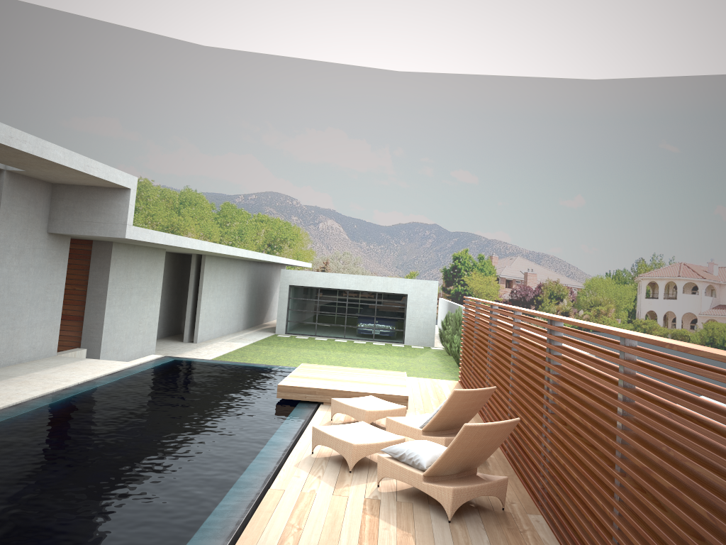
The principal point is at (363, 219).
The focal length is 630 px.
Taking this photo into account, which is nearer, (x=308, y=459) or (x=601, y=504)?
(x=601, y=504)

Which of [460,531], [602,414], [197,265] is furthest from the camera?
[197,265]

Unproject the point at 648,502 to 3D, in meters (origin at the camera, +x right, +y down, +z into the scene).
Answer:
(1.52, 1.51, 3.34)

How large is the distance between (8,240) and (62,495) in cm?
666

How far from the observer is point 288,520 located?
4963mm

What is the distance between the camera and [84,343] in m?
14.1

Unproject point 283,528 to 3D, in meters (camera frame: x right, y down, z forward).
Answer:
(-0.61, 2.36, 4.80)

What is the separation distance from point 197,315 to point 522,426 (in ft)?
53.4

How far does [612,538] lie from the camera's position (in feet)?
12.9

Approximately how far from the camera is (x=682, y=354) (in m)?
38.6

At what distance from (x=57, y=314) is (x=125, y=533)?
874 centimetres

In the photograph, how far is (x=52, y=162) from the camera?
910 cm

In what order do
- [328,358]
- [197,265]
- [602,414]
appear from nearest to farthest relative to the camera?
1. [602,414]
2. [328,358]
3. [197,265]

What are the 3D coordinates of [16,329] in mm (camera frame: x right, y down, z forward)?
(-6019, 1906, 10888)

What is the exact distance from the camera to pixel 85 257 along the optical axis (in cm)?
1458

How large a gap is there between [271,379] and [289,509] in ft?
20.9

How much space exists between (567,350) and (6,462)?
5.22 meters

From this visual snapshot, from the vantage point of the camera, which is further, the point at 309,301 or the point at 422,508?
the point at 309,301

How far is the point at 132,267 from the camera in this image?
15.4m

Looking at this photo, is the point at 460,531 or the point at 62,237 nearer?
the point at 460,531

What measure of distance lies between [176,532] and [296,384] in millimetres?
5084

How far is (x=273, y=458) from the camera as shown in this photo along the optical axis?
6.59 meters

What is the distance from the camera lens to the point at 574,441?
471cm
